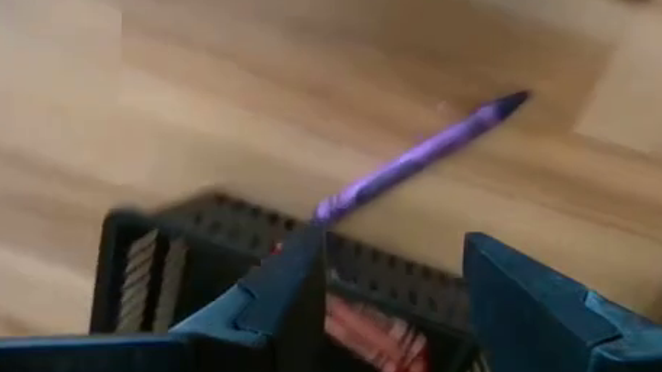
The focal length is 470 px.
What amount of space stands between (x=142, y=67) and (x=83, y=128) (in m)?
0.039

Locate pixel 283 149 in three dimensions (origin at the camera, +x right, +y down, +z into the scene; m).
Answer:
(-0.018, -0.014, 0.185)

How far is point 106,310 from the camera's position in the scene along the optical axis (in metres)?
0.160

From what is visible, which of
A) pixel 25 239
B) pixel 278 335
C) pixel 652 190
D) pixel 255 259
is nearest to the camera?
pixel 278 335

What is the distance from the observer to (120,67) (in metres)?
0.181

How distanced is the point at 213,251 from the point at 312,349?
0.207 feet

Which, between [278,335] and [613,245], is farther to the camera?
[613,245]

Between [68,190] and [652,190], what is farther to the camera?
[68,190]

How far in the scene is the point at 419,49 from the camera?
0.525 feet

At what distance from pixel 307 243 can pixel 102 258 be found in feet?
0.288

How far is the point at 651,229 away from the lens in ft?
0.569

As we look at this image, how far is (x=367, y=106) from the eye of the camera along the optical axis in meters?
0.172

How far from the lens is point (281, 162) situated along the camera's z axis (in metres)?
0.188

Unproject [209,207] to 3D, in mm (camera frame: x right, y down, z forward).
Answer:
(-44, 8, 174)

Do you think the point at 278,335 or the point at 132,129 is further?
the point at 132,129

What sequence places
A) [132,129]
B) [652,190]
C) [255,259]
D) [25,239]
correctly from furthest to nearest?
[25,239], [132,129], [652,190], [255,259]

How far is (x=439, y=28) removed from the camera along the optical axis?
15.6 centimetres

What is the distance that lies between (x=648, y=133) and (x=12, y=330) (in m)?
0.307

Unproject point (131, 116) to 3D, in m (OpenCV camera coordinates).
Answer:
(-0.079, -0.028, 0.190)

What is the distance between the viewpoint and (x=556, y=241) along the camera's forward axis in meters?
0.182

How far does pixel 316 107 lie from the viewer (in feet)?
0.576

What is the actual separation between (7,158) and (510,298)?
214 mm

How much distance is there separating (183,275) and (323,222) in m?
0.060
